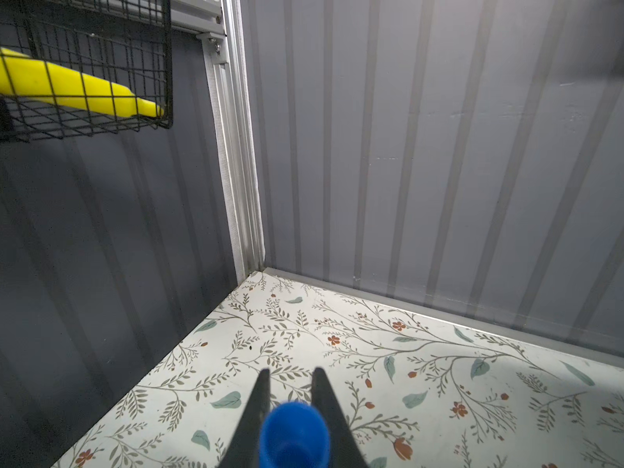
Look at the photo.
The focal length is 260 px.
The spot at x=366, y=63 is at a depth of 0.335 metres.
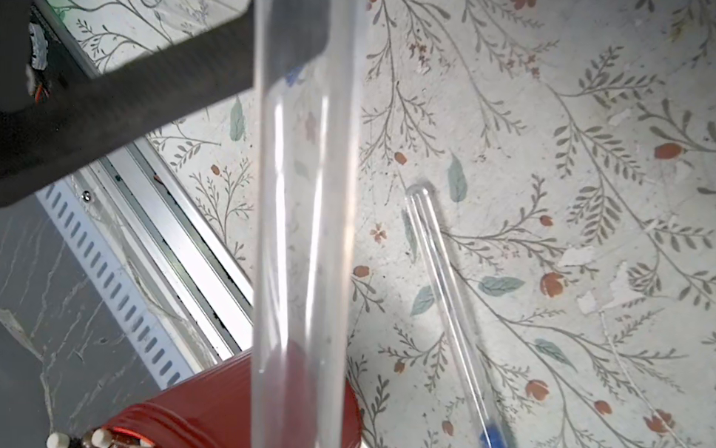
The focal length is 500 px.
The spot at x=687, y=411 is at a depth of 0.268 metres.
